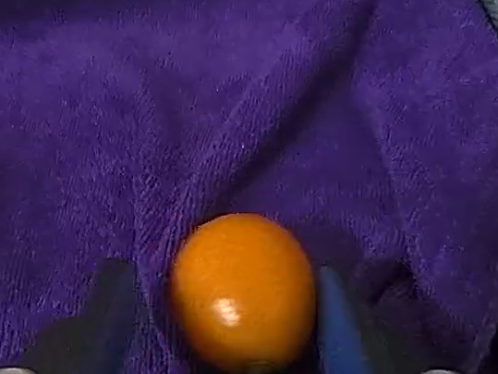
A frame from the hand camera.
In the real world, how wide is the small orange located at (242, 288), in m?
Approx. 0.03 m
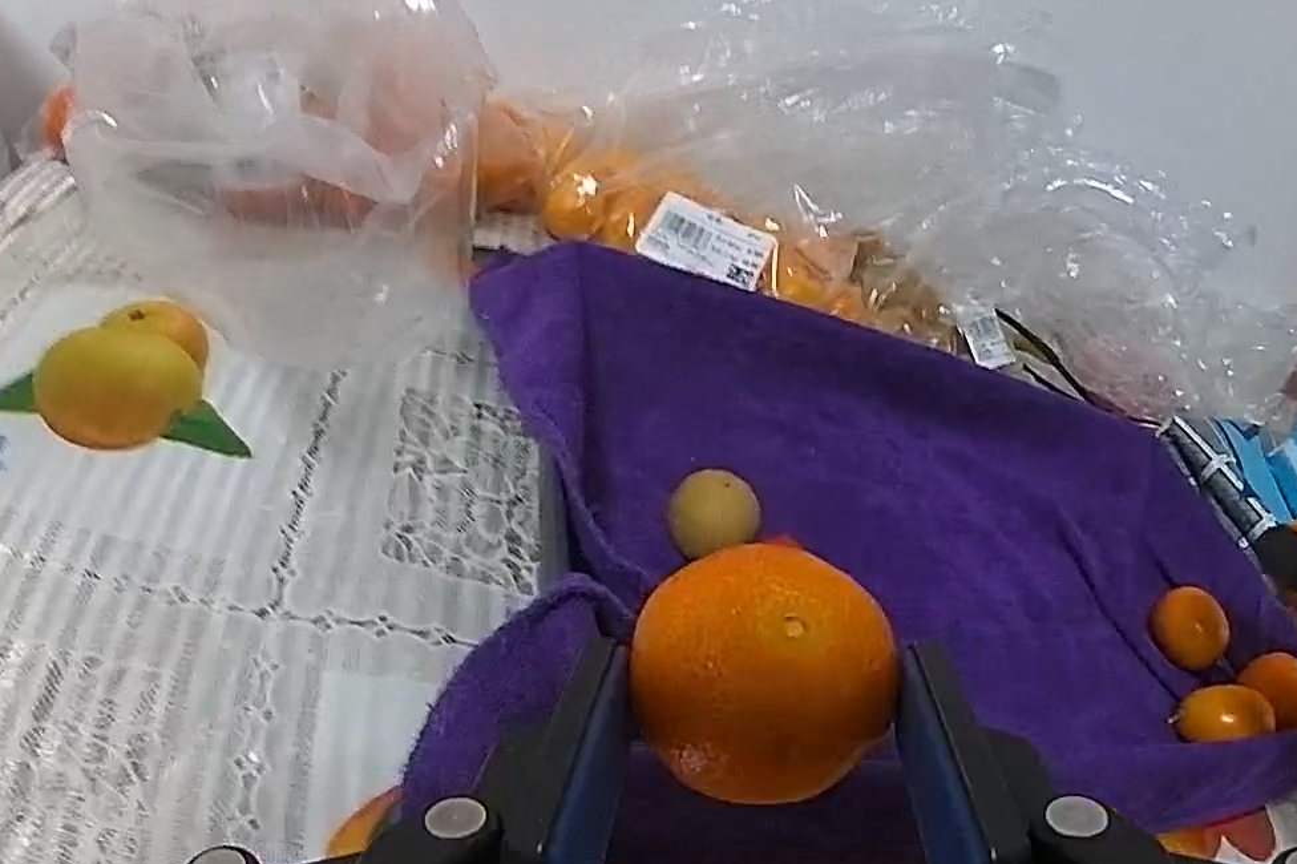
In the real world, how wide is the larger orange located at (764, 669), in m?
Approx. 0.04 m
